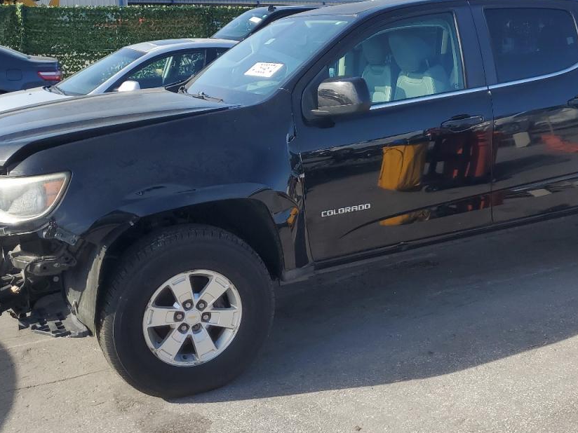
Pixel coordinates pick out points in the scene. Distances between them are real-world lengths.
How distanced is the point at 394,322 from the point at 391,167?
3.32 ft

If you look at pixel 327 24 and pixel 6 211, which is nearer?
pixel 6 211

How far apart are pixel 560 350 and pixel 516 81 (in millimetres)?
1606

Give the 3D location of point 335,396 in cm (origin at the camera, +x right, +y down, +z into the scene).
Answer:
(23, 87, 372)

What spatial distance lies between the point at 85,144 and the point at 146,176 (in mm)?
312

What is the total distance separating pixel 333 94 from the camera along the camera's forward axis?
3834mm

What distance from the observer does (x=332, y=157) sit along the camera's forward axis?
3.93 metres

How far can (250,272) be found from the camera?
3758 millimetres

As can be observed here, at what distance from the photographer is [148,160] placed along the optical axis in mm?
3585

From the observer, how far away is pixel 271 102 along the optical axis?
390 cm

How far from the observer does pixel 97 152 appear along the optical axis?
354cm

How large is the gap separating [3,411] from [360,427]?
1.67 metres

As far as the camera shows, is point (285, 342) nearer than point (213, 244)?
No

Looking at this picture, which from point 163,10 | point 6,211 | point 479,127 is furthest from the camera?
point 163,10

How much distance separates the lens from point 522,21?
182 inches

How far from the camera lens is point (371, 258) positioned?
4232 millimetres

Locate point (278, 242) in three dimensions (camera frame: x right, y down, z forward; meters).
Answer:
(-0.05, 0.13, 3.91)

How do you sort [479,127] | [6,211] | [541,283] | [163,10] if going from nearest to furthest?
[6,211] → [479,127] → [541,283] → [163,10]

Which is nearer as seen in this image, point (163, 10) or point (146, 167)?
point (146, 167)

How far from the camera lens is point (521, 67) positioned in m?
4.53

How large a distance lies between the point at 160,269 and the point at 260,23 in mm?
8054

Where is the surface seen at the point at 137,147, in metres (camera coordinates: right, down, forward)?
(-0.71, -0.32, 3.59)

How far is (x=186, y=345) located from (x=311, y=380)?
0.66 m
